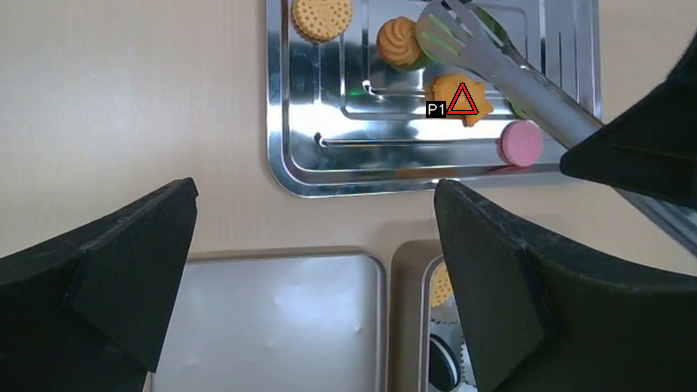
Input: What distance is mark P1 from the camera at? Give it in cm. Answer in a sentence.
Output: Mark P1 sits about 39.9 centimetres away.
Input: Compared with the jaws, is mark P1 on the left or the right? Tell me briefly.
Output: Confirmed: right.
